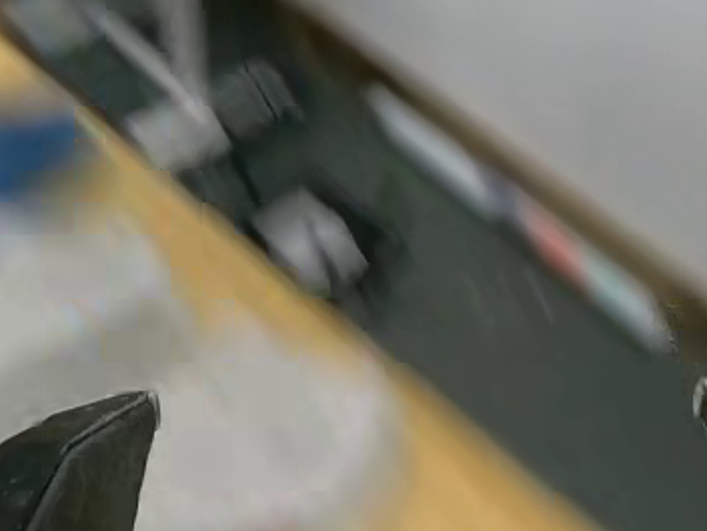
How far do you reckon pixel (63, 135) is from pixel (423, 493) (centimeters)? 23.6
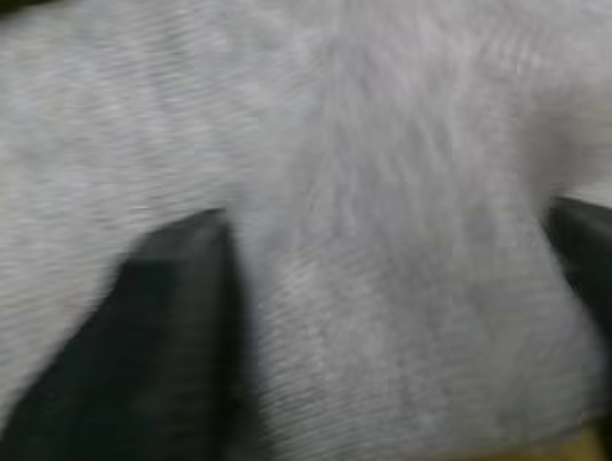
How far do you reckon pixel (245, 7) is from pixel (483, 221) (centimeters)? 5.1
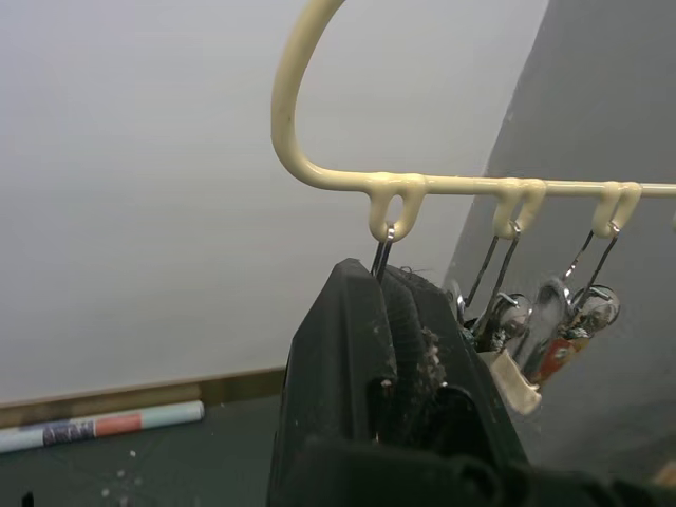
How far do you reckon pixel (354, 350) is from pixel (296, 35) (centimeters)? 6.0
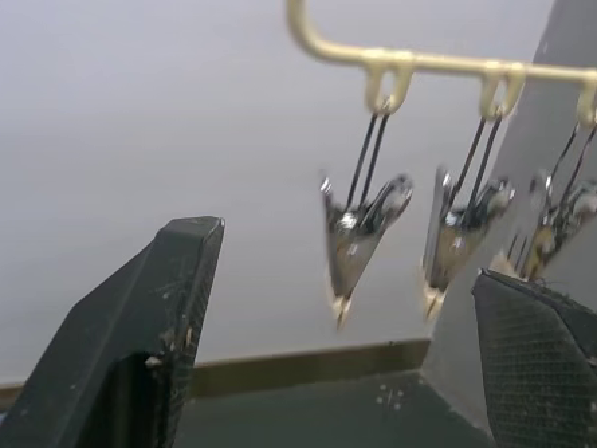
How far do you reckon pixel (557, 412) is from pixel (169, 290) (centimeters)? 5.7
